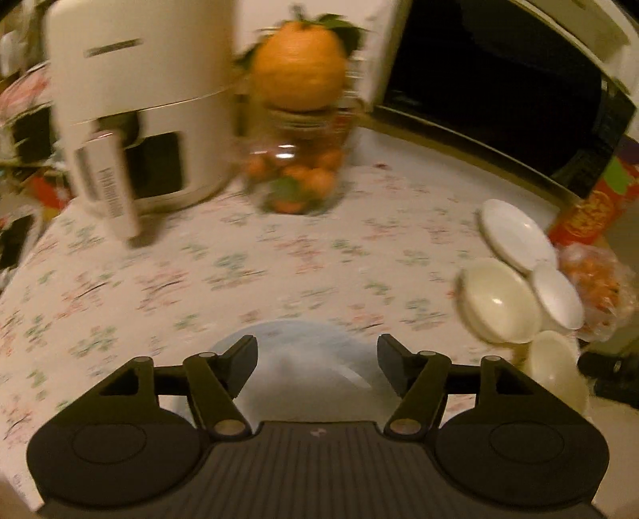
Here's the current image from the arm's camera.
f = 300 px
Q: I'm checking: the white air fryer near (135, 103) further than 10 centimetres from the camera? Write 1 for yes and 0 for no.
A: 1
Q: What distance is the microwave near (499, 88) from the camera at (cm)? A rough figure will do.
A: approx. 31 centimetres
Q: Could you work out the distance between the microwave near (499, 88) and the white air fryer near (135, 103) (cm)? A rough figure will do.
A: approx. 46 centimetres
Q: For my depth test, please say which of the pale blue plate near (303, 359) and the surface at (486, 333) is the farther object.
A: the surface at (486, 333)
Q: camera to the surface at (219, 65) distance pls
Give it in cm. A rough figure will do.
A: approx. 25 centimetres
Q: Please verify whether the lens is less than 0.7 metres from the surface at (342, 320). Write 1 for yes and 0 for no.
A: 1
